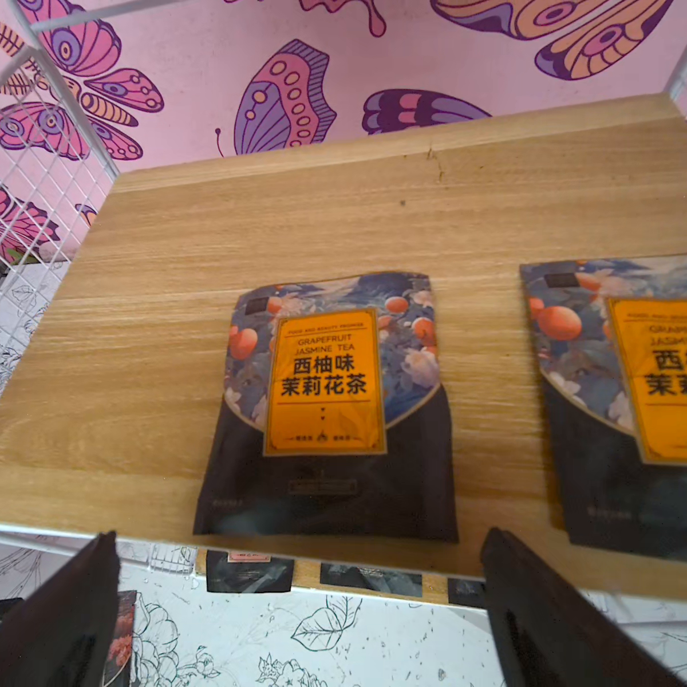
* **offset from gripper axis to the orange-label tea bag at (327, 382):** Right 0.8 cm and up 1.6 cm
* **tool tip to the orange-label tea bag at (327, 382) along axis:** 4.8 cm
